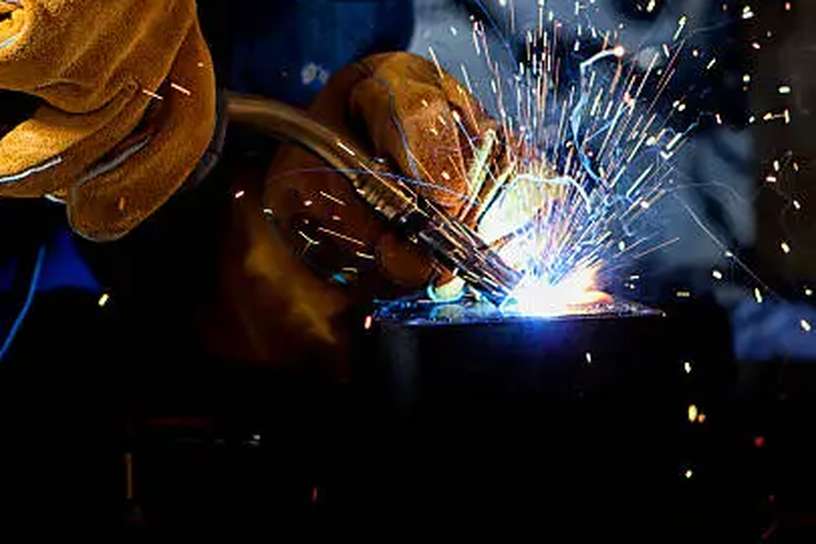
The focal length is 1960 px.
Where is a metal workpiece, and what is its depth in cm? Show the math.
Pixel: (540, 420)
Edges: (363, 420), (726, 424)
Apparent span = √((726 − 363)² + (424 − 420)²) = 363 px
Actual span ≈ 17.9 cm
Depth = focal length × actual span ÷ apparent span = 1960 × 17.9 ÷ 363 = 96.7 cm
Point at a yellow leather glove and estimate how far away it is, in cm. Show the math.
Pixel: (343, 222)
Edges: (218, 351), (472, 97)
Apparent span = √((472 − 218)² + (351 − 97)²) = 359 px
Actual span ≈ 20.6 cm
Depth = focal length × actual span ÷ apparent span = 1960 × 20.6 ÷ 359 = 112.5 cm
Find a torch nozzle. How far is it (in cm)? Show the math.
Pixel: (383, 194)
Edges: (228, 93), (512, 289)
Apparent span = √((512 − 228)² + (289 − 93)²) = 345 px
Actual span ≈ 18.5 cm
Depth = focal length × actual span ÷ apparent span = 1960 × 18.5 ÷ 345 = 105.1 cm
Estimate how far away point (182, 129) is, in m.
0.97
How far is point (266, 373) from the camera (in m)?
1.14
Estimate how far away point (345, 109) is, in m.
1.15
